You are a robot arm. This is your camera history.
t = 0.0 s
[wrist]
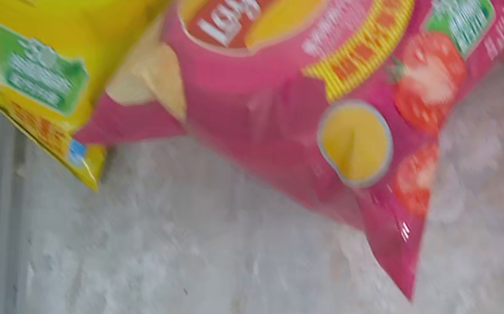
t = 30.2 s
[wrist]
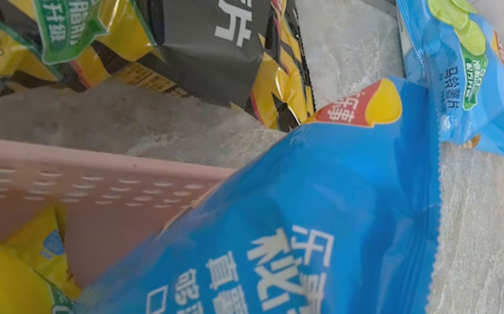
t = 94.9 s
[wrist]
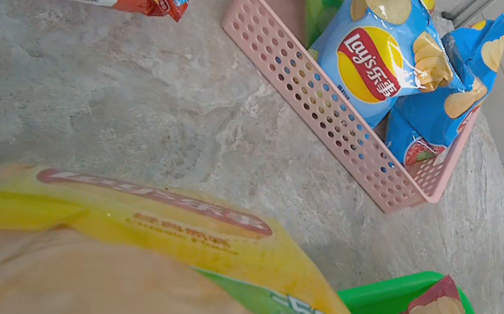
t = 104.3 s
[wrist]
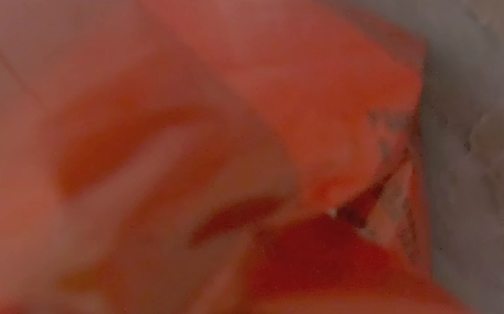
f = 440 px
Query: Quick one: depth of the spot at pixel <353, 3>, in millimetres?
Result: 83
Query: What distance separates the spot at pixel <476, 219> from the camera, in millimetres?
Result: 73
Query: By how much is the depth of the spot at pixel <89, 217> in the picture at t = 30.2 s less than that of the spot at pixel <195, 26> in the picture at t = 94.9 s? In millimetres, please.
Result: 286
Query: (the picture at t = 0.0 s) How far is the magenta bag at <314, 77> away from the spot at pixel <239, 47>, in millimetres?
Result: 44
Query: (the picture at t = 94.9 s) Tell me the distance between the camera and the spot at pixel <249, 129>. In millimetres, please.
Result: 522
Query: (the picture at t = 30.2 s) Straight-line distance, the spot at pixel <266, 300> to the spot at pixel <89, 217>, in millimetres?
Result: 194
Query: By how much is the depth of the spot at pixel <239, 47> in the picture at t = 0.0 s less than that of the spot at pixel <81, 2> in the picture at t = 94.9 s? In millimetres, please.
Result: 207
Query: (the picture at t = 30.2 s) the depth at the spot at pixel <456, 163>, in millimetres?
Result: 430
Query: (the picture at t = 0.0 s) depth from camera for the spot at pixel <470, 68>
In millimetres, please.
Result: 224
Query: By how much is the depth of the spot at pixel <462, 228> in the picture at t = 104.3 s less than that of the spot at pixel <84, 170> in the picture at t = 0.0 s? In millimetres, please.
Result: 260
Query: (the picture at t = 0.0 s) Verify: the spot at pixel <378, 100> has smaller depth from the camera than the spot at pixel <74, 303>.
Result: yes
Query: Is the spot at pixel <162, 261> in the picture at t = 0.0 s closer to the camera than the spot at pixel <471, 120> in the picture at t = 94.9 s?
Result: yes
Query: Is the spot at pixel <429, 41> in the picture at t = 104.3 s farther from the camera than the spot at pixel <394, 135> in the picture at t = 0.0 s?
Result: no
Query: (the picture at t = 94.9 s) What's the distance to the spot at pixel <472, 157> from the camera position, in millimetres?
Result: 711
